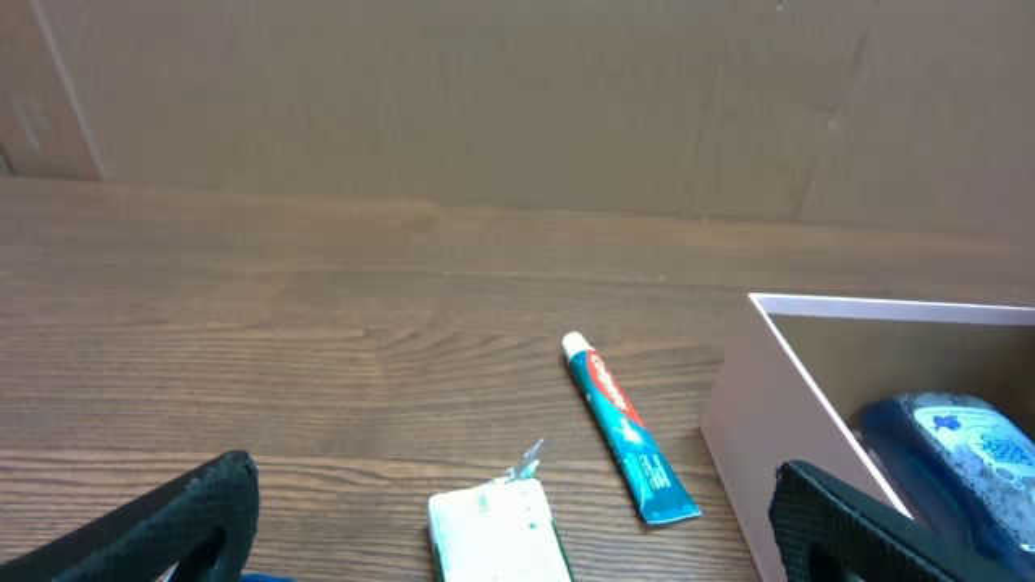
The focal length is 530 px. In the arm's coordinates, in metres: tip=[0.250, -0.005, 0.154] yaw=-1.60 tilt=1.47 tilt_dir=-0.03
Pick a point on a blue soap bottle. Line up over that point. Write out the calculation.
Blue soap bottle: pixel (954, 451)
Spot straight below the gripper: below the picture
Offset right in the picture ≈ 0.241 m
Offset up in the picture ≈ 0.128 m
Picture right, in the arm's axes = (cos(yaw), sin(yaw)) = (cos(-1.60), sin(-1.60)) = (-0.029, -1.000)
Picture up, in the arm's axes = (-sin(yaw), cos(yaw)) = (1.000, -0.029)
Move = offset right · picture right + offset up · picture up = 0.241 · (-0.029, -1.000) + 0.128 · (1.000, -0.029) = (0.121, -0.245) m
New position = tip + move = (0.250, -0.005) + (0.121, -0.245) = (0.371, -0.250) m
Distance to move = √(0.121² + (-0.245)²) = 0.273 m
Lined up before moving (within 0.02 m)? 0.273 ≥ 0.02, so no
